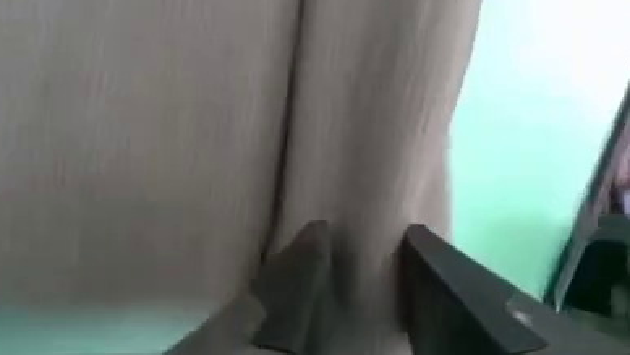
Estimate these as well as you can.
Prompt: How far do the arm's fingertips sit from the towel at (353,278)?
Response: 1.2 centimeters

